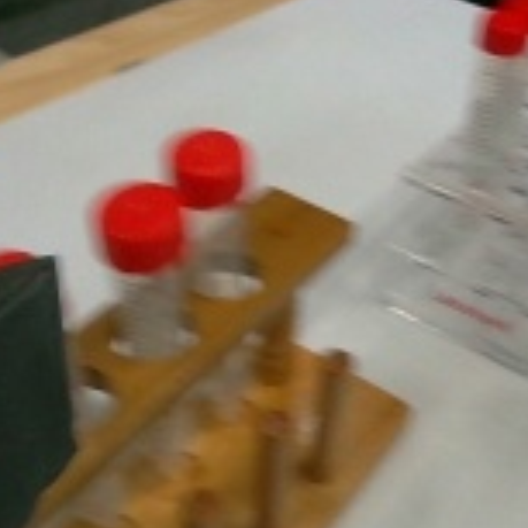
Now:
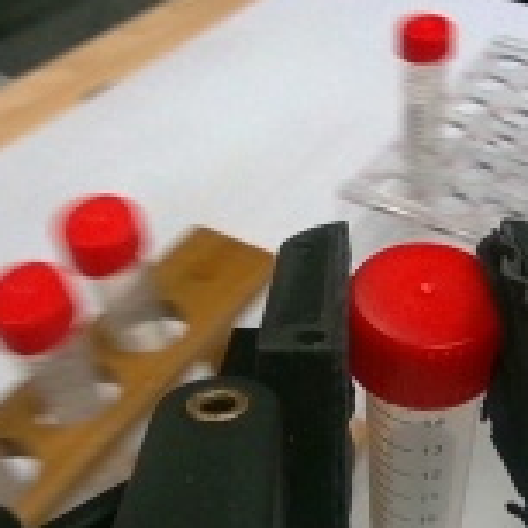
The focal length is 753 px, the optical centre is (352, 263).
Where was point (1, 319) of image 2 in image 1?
[113, 231]
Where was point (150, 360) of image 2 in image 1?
[227, 309]
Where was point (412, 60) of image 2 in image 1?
[492, 52]
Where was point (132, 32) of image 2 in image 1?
[168, 14]
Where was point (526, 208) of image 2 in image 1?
out of view
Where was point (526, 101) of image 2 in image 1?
out of view
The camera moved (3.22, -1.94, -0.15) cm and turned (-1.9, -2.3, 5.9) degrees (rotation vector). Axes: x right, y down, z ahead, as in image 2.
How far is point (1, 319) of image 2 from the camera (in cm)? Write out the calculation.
Same point in image 1: (113, 231)
Lens distortion: small
Without the rotation = (113, 231) rotated by (1.9, 2.3, -5.9) degrees = (142, 229)
Disparity in x = 142 - 1 = 141 px
Pixels from centre = 142 - 352 = -210 px
Depth = (focal length × move right - pixels from centre × move ahead) / disparity = (753 × 3.22 - (-210) × (-0.15)) / 141 = (2424.66 - 31.5) / 141 = 2393.16 / 141 = 17.0 cm
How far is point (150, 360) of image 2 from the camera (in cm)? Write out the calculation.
Same point in image 1: (227, 309)
Lens distortion: small
Without the rotation = (227, 309) rotated by (1.9, 2.3, -5.9) degrees = (262, 295)
Disparity in x = 262 - 150 = 112 px
Pixels from centre = 262 - 352 = -90 px
Depth = (focal length × move right - pixels from centre × move ahead) / disparity = (753 × 3.22 - (-90) × (-0.15)) / 112 = (2424.66 - 13.5) / 112 = 2411.16 / 112 = 21.5 cm
